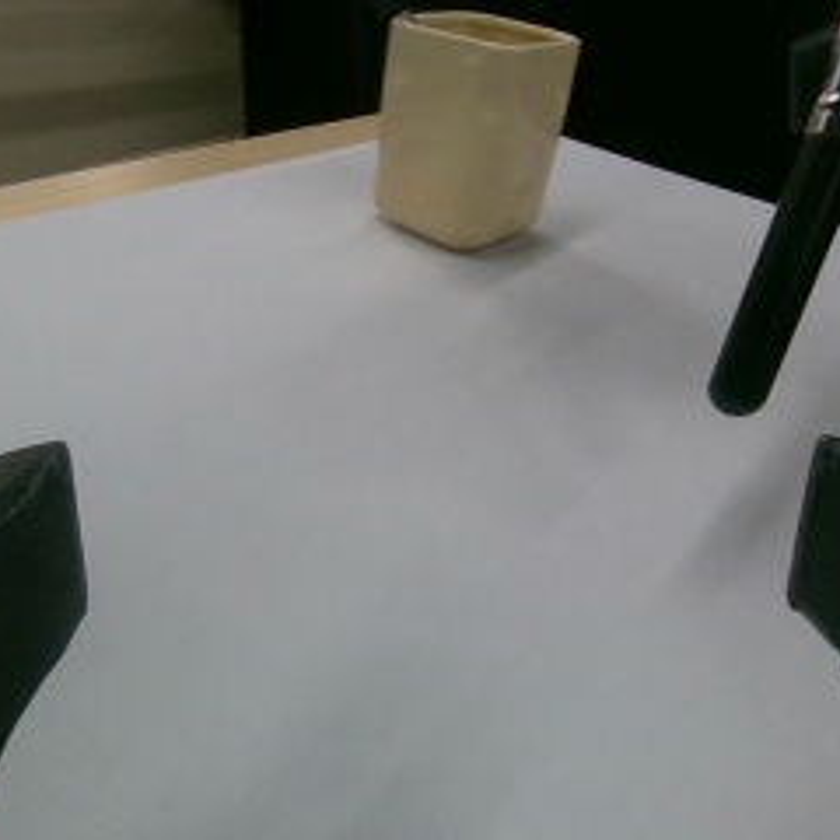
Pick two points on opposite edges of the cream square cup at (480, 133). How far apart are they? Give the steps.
Physical size ≈ 9.4 cm
Opposite edges: (382, 112), (553, 150)
Size in pixels = sqrt((553 - 382)^2 + (150 - 112)^2) = 175 px
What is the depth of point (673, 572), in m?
0.24
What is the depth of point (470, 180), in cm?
39.5
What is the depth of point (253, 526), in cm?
24.1
